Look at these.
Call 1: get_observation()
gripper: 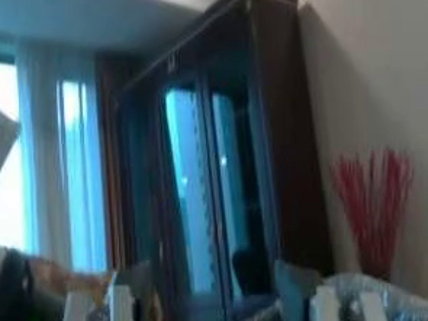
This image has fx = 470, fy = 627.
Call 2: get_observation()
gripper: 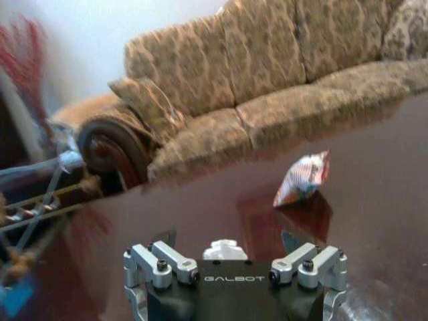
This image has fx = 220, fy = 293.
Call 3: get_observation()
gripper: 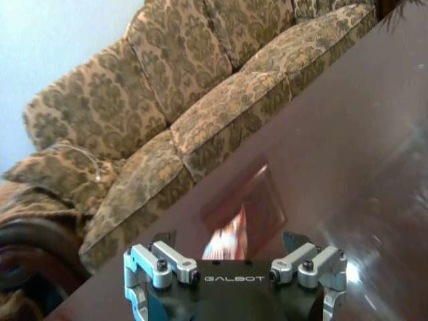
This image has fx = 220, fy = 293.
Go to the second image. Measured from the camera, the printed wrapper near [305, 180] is 38 cm away.
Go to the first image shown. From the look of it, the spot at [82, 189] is 377 cm from the camera.
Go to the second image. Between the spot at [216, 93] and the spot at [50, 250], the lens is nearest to the spot at [50, 250].
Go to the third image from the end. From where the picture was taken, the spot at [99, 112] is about 393 cm away.
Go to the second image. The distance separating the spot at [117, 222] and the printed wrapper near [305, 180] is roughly 43 cm.
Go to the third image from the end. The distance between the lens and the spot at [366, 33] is 253 cm.
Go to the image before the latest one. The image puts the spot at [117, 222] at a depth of 53 cm.
